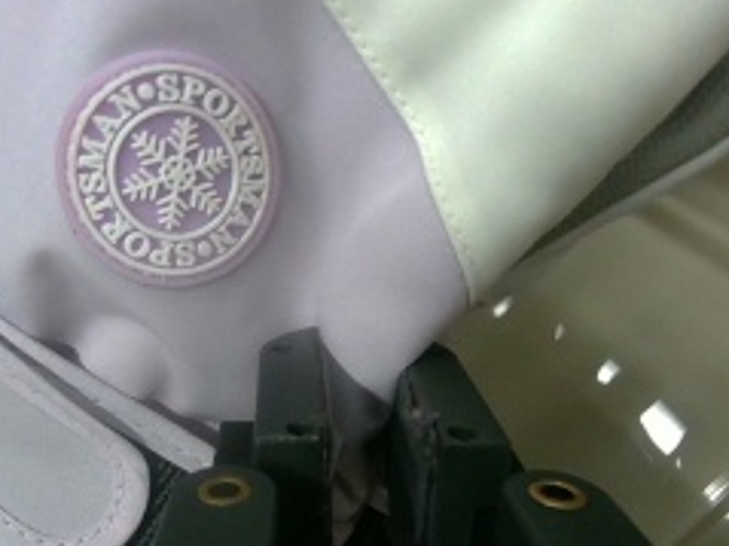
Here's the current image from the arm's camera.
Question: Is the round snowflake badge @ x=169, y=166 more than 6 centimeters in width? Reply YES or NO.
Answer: NO

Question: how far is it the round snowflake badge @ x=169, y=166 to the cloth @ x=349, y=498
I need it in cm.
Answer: about 5.8 centimeters

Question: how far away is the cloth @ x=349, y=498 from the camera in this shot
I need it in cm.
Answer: about 10.6 centimeters

